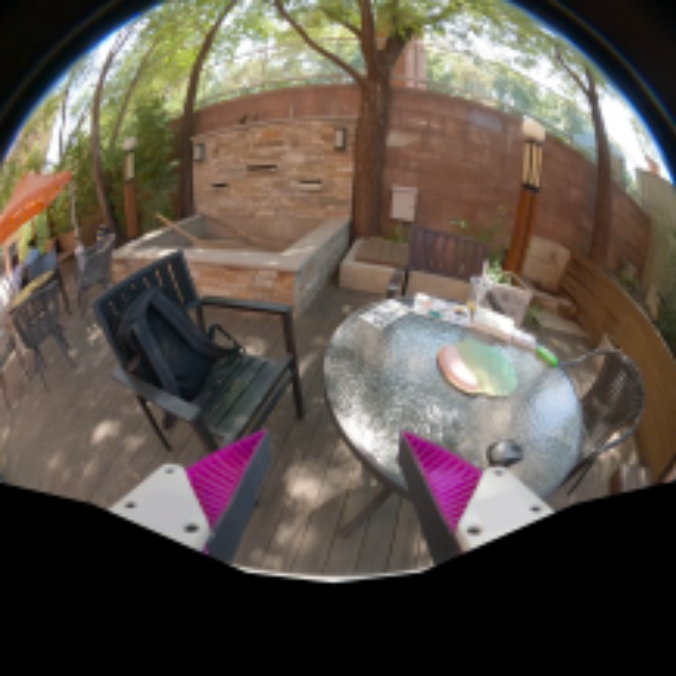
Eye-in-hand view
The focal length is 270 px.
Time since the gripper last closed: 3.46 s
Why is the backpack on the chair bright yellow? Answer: The backpack on the chair is black, not bright yellow.
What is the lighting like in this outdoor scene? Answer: Dappled daylight
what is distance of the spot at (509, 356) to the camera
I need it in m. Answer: approx. 0.72 meters
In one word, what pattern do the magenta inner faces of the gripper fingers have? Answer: Ridged
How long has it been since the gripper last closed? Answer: It has been 3.46 s since the gripper last closed.
